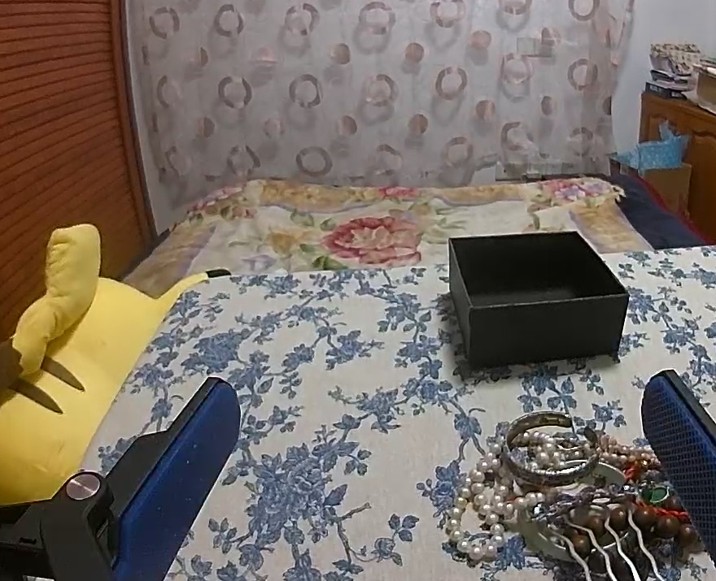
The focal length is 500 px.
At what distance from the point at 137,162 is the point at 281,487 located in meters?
1.265

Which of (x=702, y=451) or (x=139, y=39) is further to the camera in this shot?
(x=139, y=39)

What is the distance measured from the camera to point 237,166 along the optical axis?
2254mm

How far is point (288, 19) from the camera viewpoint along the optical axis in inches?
76.25

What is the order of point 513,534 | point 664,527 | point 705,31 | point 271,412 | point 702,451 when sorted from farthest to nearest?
point 705,31 → point 271,412 → point 513,534 → point 664,527 → point 702,451

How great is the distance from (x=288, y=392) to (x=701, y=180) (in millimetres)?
1984

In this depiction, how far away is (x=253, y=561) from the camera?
249mm

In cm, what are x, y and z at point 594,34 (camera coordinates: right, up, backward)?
(105.1, 116.6, -187.8)

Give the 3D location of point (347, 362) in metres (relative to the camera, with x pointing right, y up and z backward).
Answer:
(-0.009, -0.059, -0.409)

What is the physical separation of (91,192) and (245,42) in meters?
1.251

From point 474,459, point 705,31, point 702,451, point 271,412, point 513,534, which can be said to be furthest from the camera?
point 705,31

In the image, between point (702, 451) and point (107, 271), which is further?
point (107, 271)

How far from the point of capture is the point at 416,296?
48.8cm

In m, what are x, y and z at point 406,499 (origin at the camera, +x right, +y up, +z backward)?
(0.025, -0.126, -0.282)

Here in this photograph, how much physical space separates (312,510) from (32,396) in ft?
1.380

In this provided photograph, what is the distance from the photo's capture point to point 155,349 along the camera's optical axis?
1.445 ft

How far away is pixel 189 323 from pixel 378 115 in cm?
186.5

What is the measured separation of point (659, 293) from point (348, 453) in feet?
1.142

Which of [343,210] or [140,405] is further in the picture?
[343,210]

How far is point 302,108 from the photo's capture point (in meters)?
2.126

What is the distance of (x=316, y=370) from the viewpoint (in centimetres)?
40.2

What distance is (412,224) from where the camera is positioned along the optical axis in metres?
1.357

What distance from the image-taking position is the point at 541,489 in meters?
0.263
